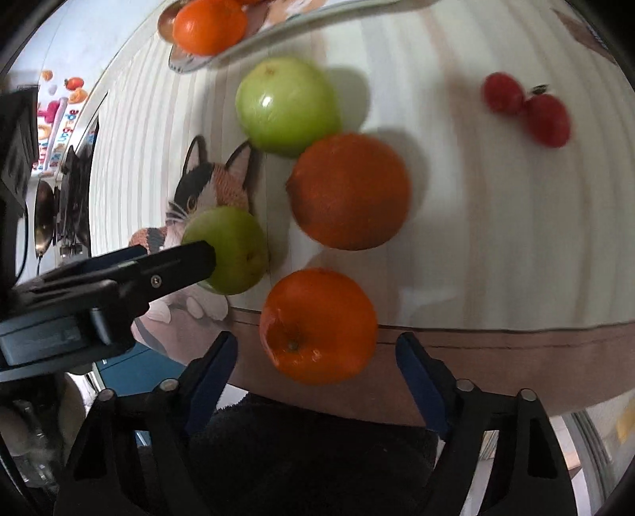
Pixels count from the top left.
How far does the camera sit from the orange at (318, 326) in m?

Roughly 0.109 m

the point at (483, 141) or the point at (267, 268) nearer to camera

The point at (483, 141)

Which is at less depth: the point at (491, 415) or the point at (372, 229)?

The point at (491, 415)

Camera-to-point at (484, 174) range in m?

Roughly 0.102 m

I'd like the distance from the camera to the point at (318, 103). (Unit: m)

Roughly 0.094 m

